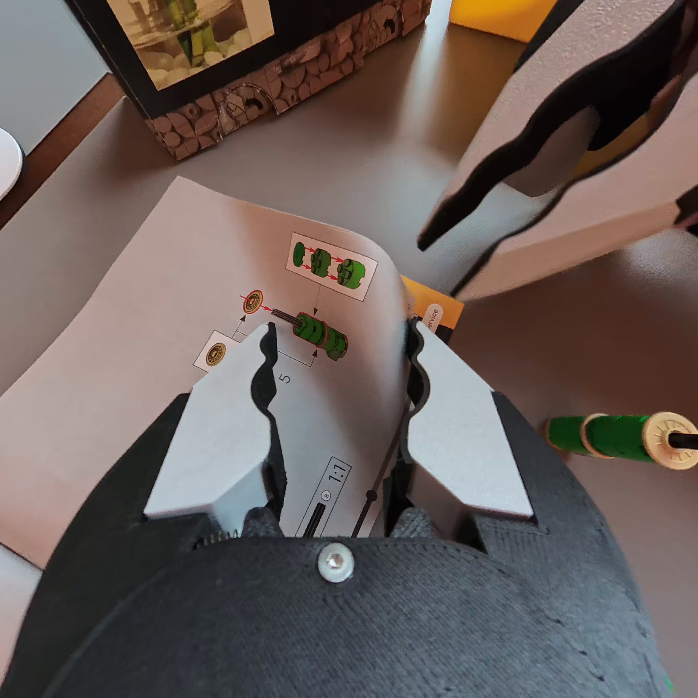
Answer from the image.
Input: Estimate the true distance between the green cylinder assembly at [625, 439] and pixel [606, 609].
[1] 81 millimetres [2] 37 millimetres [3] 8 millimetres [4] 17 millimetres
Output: 1
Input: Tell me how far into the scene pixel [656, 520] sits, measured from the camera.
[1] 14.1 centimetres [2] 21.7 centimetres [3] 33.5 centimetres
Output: 1
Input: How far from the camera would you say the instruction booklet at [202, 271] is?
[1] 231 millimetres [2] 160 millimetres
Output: 2
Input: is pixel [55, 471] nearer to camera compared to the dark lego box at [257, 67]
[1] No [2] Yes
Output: 2
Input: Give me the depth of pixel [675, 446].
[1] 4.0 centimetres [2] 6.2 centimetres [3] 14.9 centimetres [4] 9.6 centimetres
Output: 4
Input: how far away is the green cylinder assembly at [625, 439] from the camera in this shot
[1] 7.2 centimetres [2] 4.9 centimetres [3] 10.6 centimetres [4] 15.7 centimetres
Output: 3
